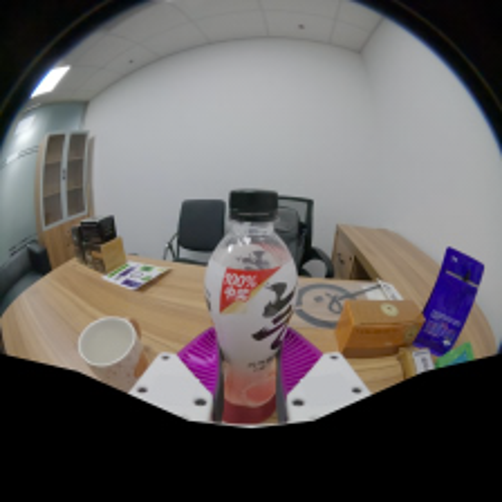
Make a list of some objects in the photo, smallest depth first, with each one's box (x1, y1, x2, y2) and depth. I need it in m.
- white mug: [78, 316, 148, 392], 0.201 m
- brown wooden box: [336, 300, 424, 359], 0.229 m
- black box: [81, 215, 117, 244], 0.438 m
- brown wooden box: [83, 238, 125, 273], 0.481 m
- black office chair: [273, 195, 334, 278], 1.042 m
- black office chair: [164, 199, 226, 264], 1.420 m

